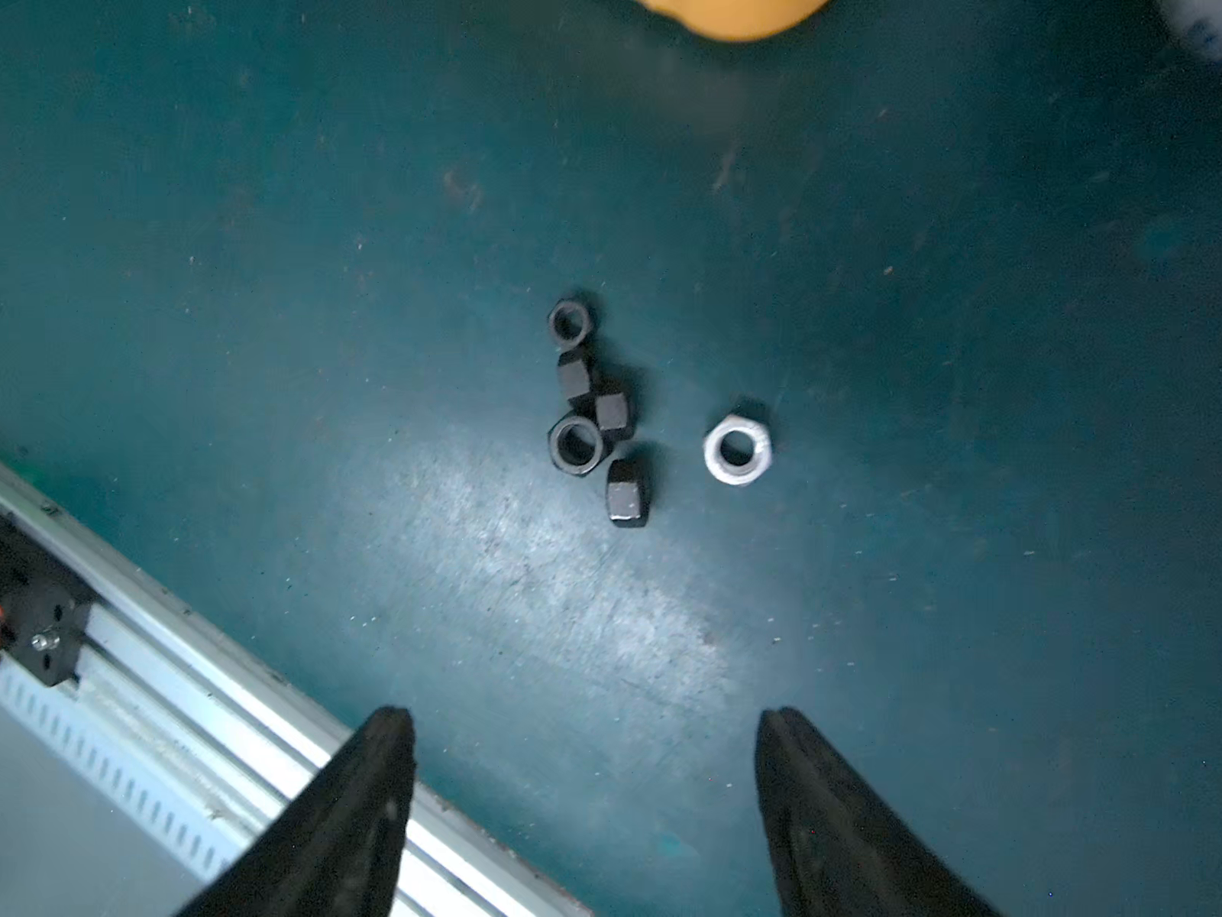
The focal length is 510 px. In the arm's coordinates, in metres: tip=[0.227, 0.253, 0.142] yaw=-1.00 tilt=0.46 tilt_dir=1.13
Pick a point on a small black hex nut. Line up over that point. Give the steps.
Small black hex nut: at (627, 498)
Spot straight below the gripper: (650, 555)
Gap right in the picture: about -0.008 m
Gap up in the picture: about 0.025 m
Picture right, in the arm's axes = (cos(yaw), sin(yaw)) = (cos(-1.00), sin(-1.00)) = (0.540, -0.841)
Picture up, in the arm's axes = (-sin(yaw), cos(yaw)) = (0.841, 0.540)
Move = gap right * picture right + gap up * picture up = -0.008 * (0.540, -0.841) + 0.025 * (0.841, 0.540) = (0.017, 0.020) m
Goal = tip + move = (0.227, 0.253) + (0.017, 0.020) = (0.244, 0.273) m
Distance to move = sqrt(0.017^2 + 0.020^2) = 0.026 m
Lined up before moving (within 0.02 m)? 0.026 >= 0.02, so no
